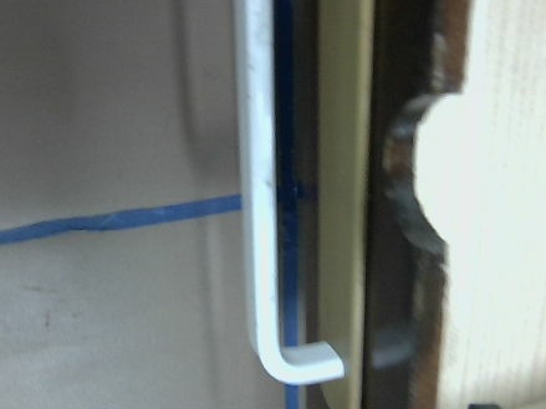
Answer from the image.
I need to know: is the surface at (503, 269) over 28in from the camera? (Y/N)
N
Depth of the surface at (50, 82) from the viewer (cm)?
~29.1cm
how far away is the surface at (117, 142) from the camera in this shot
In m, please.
~0.313m
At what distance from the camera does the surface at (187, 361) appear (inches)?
~14.5in
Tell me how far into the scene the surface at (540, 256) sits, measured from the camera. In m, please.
~0.296m
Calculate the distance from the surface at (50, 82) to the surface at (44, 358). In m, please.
~0.159m
